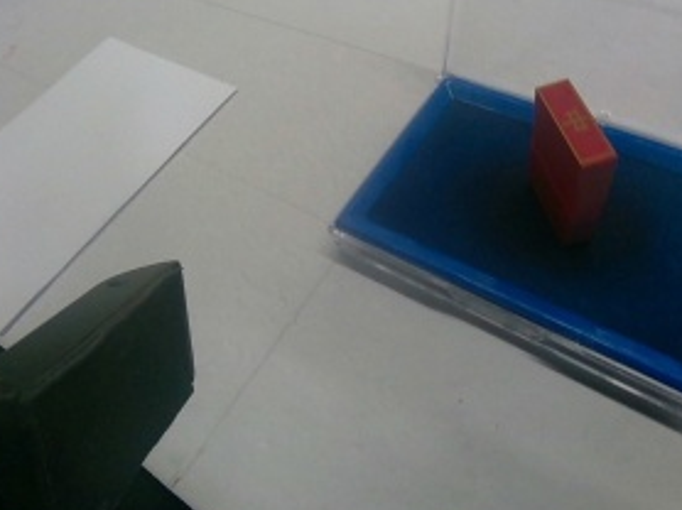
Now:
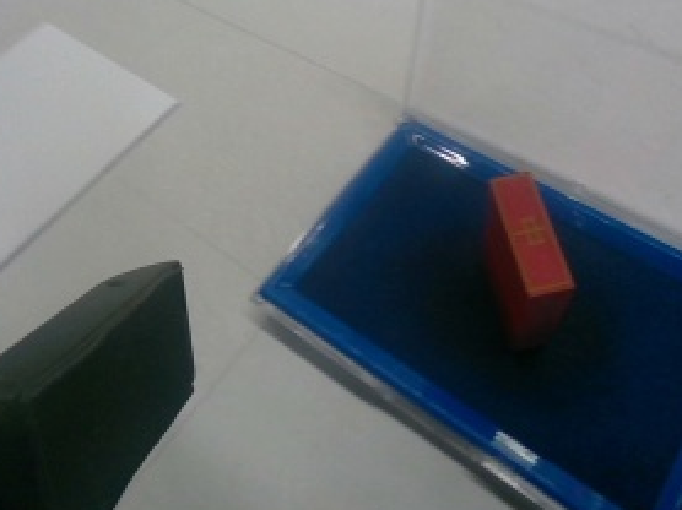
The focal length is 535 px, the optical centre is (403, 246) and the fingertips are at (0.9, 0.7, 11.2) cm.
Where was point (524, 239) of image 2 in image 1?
[571, 127]
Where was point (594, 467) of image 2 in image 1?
[648, 330]
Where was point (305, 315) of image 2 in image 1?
[378, 237]
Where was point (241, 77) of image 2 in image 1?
[290, 64]
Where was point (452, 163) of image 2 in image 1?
[491, 109]
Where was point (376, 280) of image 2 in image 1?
[437, 204]
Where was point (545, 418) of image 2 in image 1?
[600, 296]
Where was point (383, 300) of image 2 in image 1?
[445, 219]
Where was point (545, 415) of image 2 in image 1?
[600, 295]
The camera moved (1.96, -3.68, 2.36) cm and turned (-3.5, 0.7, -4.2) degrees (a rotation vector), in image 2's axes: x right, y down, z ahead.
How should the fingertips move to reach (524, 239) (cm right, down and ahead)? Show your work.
Same point in image 1: (571, 127)
Lens distortion: small
Corrected for the turn = (571, 127) rotated by (3.5, -0.7, 4.2) degrees = (576, 105)
Disparity in y = 105 - 239 = -134 px
Pixels from centre = 105 - 246 = -141 px
Depth = (focal length * move down - pixels from centre * move ahead) / disparity = (535 * (-3.68) - (-141) * 2.36) / (-134) = (-1968.8 - (-332.76)) / (-134) = -1636.04 / (-134) = 12.2 cm
Right of the camera = (x - centre x) * depth / focal length = (524 - 403) * 12.2 / 535 = 2.8 cm
Down from the camera = (y - centre y) * depth / focal length = (239 - 246) * 12.2 / 535 = -0.2 cm
From the fingertips = (right, down, depth) - fingertips = (2.8, -0.2, 12.2) - (0.9, 0.7, 11.2) = (1.9, -0.9, 1.0) cm
Would the fingertips close on that exact spot? maybe
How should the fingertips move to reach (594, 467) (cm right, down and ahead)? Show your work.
Same point in image 1: (648, 330)
Lens distortion: small
Corrected for the turn = (648, 330) rotated by (3.5, -0.7, 4.2) degrees = (633, 314)
Disparity in y = 314 - 467 = -153 px
Pixels from centre = 314 - 246 = 68 px
Depth = (focal length * move down - pixels from centre * move ahead) / disparity = (535 * (-3.68) - 68 * 2.36) / (-153) = (-1968.8 - 160.48) / (-153) = -2129.28 / (-153) = 13.9 cm
Right of the camera = (x - centre x) * depth / focal length = (594 - 403) * 13.9 / 535 = 5.0 cm
Down from the camera = (y - centre y) * depth / focal length = (467 - 246) * 13.9 / 535 = 5.7 cm
From the fingertips = (right, down, depth) - fingertips = (5.0, 5.7, 13.9) - (0.9, 0.7, 11.2) = (4.1, 5.0, 2.7) cm
Would the fingertips close on that exact spot? no
